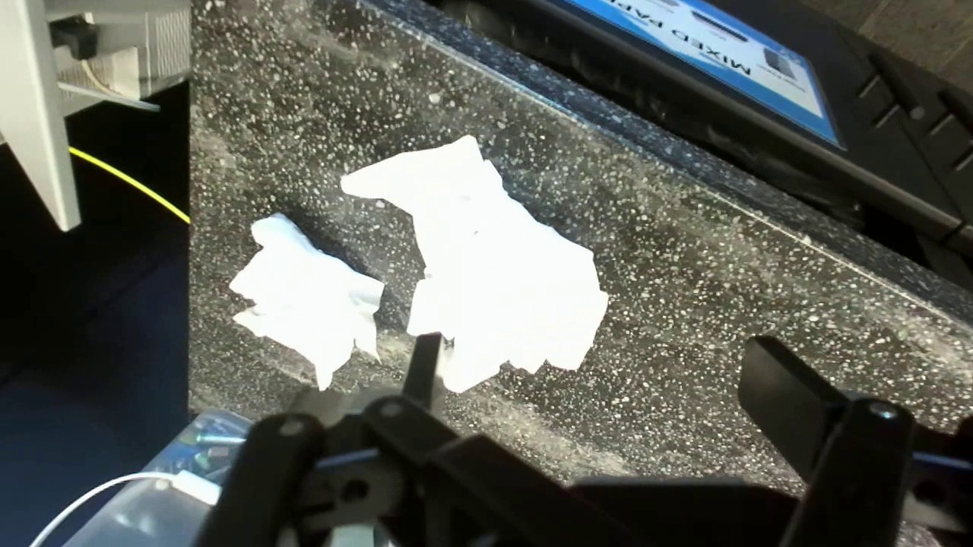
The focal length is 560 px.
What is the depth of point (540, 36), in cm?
41.1
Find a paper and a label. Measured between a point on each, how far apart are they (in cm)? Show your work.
Paper: pixel (315, 298), depth ≈ 31.6 cm
Label: pixel (680, 25), depth ≈ 47.0 cm
Difference in the image plane ≈ 34.3 cm
Depth difference = 47.0 - 31.6 = 15.4 cm
Total distance = sqrt(difference in the image plane^2 + depth difference^2) = sqrt(34.3^2 + 15.4^2) = 37.6 cm
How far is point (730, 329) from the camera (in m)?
0.285
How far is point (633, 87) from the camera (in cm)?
41.7
